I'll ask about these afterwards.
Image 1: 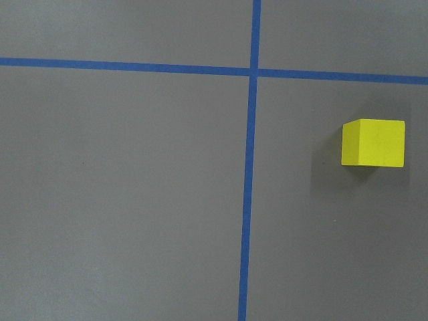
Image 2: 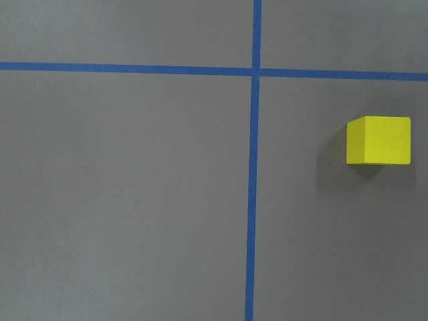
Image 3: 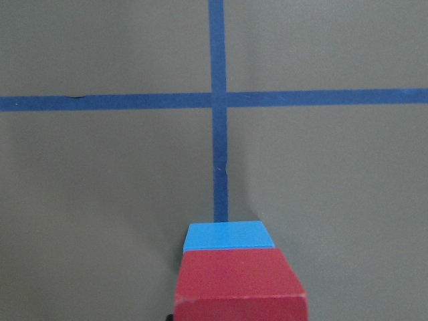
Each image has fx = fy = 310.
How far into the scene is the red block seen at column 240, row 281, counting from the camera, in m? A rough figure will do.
approximately 0.13 meters
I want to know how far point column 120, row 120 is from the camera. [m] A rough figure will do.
approximately 0.21 meters
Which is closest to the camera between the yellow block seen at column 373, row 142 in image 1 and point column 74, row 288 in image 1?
the yellow block seen at column 373, row 142 in image 1
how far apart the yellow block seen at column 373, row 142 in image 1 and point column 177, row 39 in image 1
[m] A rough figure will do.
approximately 0.26 meters
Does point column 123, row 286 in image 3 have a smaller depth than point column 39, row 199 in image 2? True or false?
true
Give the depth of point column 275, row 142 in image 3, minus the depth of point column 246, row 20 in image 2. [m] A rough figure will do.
-0.17 meters
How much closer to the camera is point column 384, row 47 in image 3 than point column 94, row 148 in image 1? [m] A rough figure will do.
0.18 meters
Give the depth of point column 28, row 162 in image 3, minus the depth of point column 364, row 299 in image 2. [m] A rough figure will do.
-0.16 meters
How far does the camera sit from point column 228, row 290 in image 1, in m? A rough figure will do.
approximately 0.39 meters
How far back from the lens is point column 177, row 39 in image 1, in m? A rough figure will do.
approximately 0.38 meters
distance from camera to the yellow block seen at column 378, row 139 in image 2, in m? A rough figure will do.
approximately 0.33 meters
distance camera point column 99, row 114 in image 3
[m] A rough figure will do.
approximately 0.21 meters
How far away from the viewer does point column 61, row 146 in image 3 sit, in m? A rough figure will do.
approximately 0.21 meters
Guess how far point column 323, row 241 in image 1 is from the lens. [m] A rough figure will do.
approximately 0.38 meters
